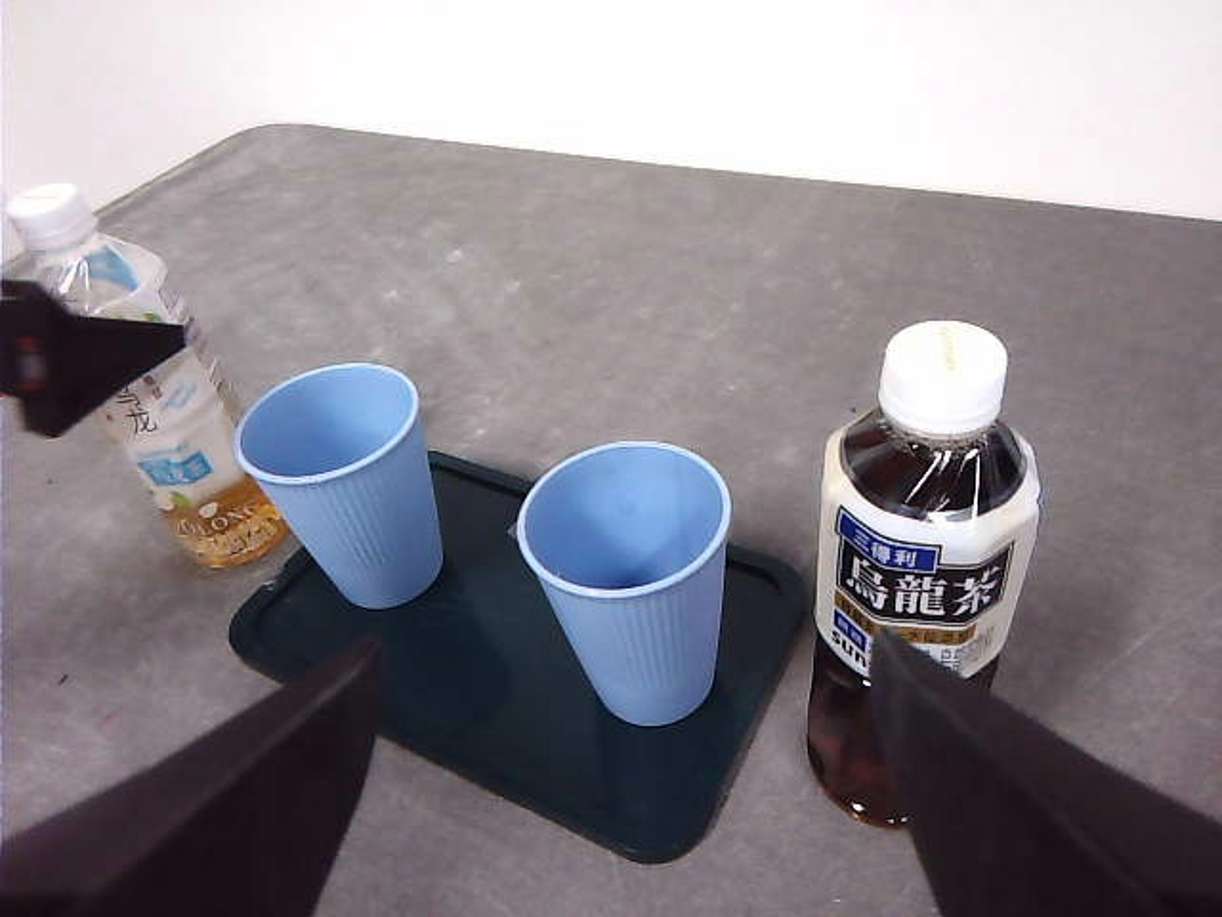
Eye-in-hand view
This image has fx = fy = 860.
(1) How far into the scene is the tray, counting from the camera? Roughly is fine.
Solution: Approximately 40 cm.
(2) How far into the scene is the blue cup seen at <333, 447>, counting from the camera? Roughly is fine.
Solution: Approximately 44 cm.
(3) How far into the scene is the bottle seen at <930, 486>, counting from the camera? Roughly is fine.
Solution: Approximately 23 cm.
(4) Would a ruler show the blue cup seen at <333, 447> as wider than 4 cm? Answer yes or no.
Solution: yes
(5) How long is the blue cup seen at <333, 447>, as best you can tell? Roughly is fine.
Solution: Somewhere around 12 cm.
